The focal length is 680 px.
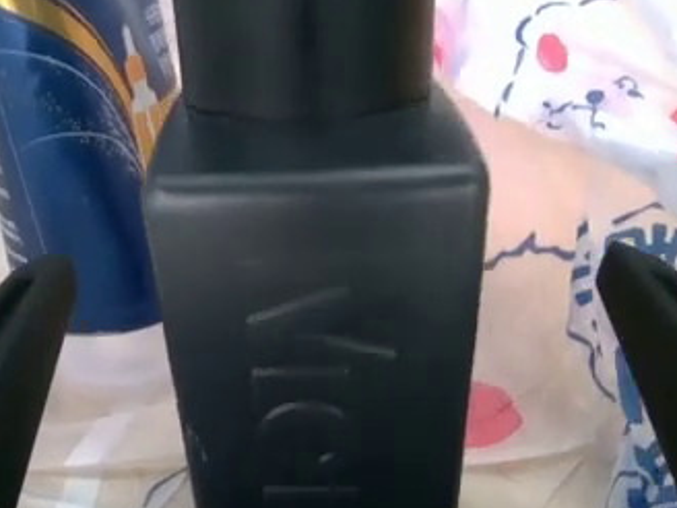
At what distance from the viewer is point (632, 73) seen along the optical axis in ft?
0.649

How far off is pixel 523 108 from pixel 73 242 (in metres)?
0.144

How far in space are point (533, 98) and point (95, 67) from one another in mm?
135

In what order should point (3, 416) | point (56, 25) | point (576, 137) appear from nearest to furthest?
point (3, 416) → point (56, 25) → point (576, 137)

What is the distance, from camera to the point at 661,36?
194 mm

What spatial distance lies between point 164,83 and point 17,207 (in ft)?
0.150

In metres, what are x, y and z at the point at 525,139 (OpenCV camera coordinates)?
(0.059, -0.036, 0.226)

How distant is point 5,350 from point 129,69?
0.082 metres

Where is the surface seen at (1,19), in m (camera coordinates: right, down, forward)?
(-0.067, -0.046, 0.136)

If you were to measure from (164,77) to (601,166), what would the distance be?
12.1 centimetres

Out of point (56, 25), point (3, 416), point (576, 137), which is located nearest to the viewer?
point (3, 416)

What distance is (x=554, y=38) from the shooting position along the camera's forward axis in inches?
8.52

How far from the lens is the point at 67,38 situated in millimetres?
141

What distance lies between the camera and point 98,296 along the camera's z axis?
168 millimetres

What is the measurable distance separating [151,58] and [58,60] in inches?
0.95

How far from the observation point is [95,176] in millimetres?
155

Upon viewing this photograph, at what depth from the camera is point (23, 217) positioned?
0.525 feet

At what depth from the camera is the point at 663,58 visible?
19.2 cm

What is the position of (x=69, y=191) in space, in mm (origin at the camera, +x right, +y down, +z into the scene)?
(-61, -14, 155)

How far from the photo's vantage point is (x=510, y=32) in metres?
0.225

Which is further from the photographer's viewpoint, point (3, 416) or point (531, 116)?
point (531, 116)

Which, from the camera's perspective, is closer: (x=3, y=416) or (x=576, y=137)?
(x=3, y=416)

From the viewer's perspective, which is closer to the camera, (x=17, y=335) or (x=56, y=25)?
(x=17, y=335)
